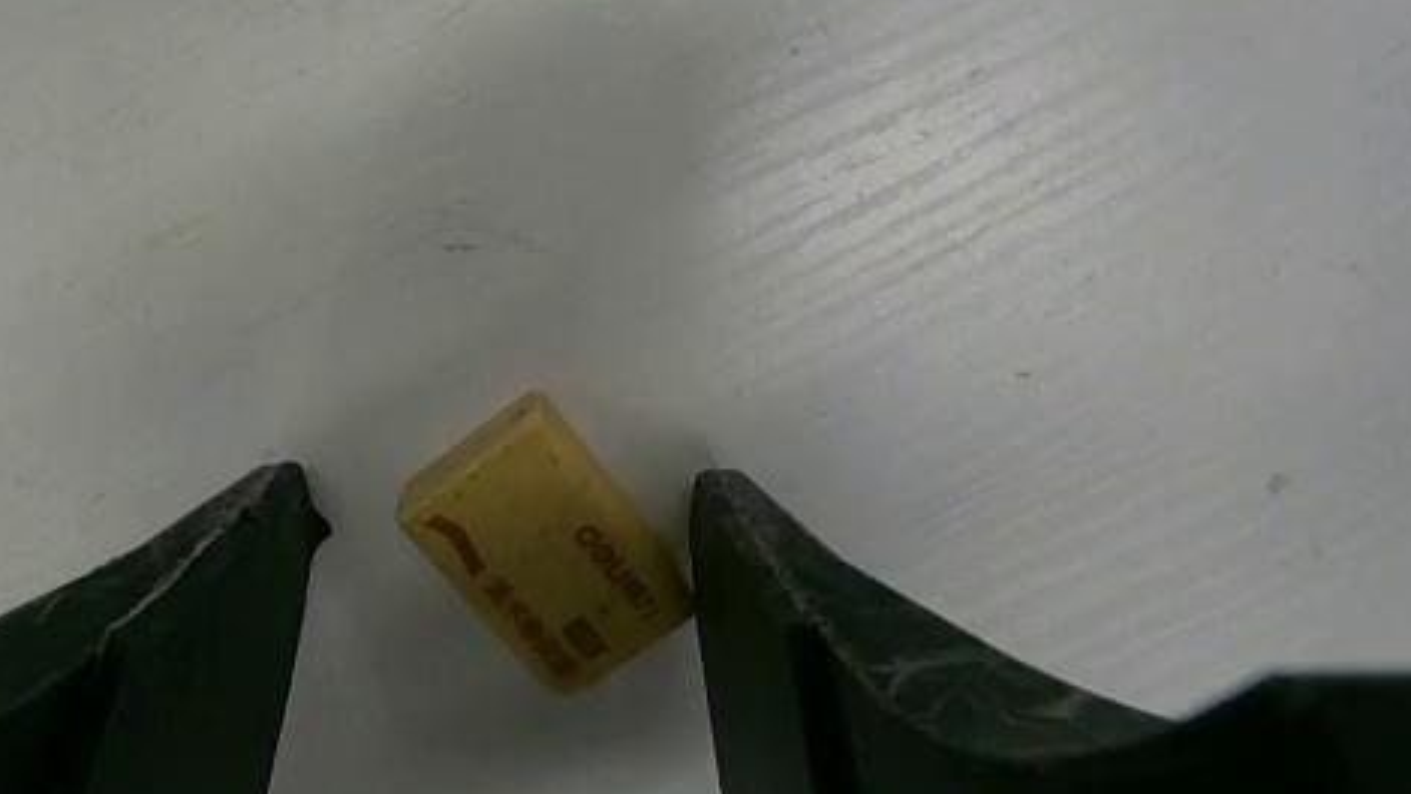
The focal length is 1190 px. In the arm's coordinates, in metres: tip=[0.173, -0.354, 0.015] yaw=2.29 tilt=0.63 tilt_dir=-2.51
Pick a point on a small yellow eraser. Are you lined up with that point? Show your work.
Small yellow eraser: at (543, 542)
Going straight down, the gripper lands at: (497, 492)
Offset right in the picture ≈ 0.006 m
Offset up in the picture ≈ -0.004 m
Picture right, in the arm's axes = (cos(yaw), sin(yaw)) = (cos(2.29), sin(2.29)) = (-0.659, 0.752)
Picture up, in the arm's axes = (-sin(yaw), cos(yaw)) = (-0.752, -0.659)
Move = offset right × picture right + offset up × picture up = 0.006 × (-0.659, 0.752) + (-0.004) × (-0.752, -0.659) = (-0.001, 0.007) m
New position = tip + move = (0.173, -0.354) + (-0.001, 0.007) = (0.172, -0.347) m
Length of the move = √((-0.001)² + 0.007²) = 0.007 m
Lined up (within 0.02 m)? 0.007 < 0.02, so yes
